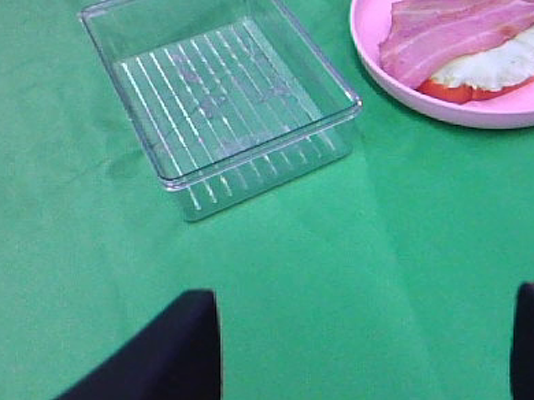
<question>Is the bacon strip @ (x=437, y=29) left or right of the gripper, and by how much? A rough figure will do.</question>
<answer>About 6 centimetres to the right.</answer>
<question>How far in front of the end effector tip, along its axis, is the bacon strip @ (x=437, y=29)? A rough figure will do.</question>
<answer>39 centimetres from the fingertips.</answer>
